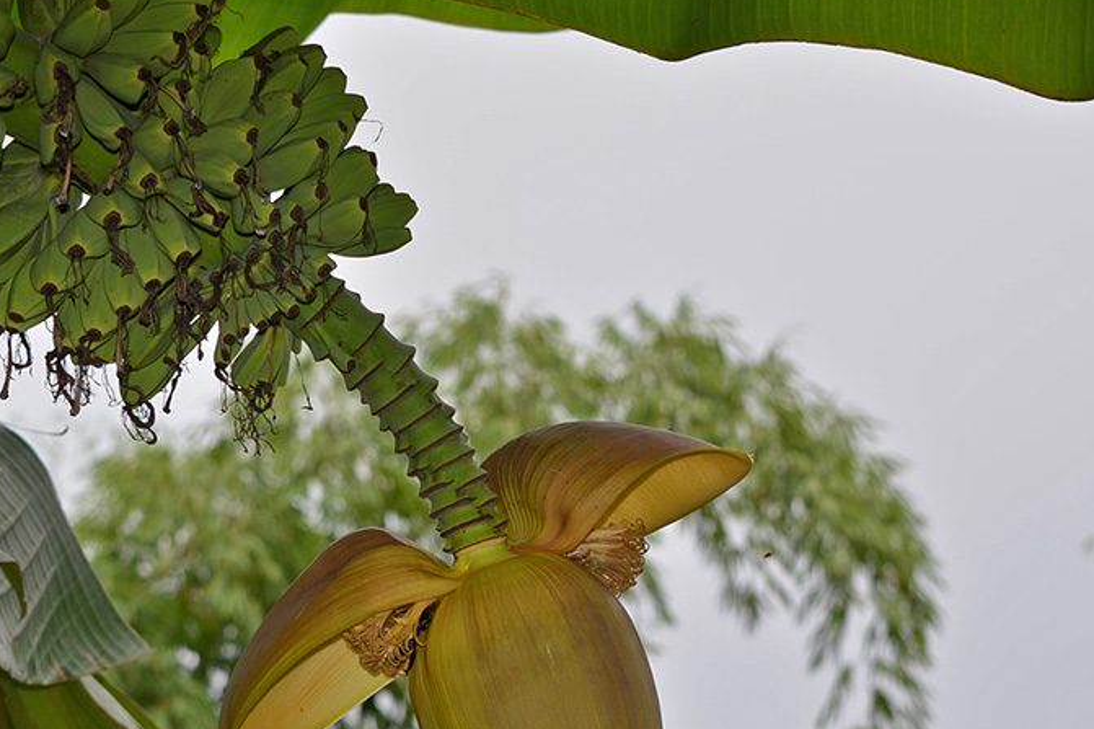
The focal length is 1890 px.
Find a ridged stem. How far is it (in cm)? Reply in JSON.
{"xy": [405, 410], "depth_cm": 99.4}
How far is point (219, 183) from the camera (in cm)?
98.7
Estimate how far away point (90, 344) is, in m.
1.006
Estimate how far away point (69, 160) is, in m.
0.988
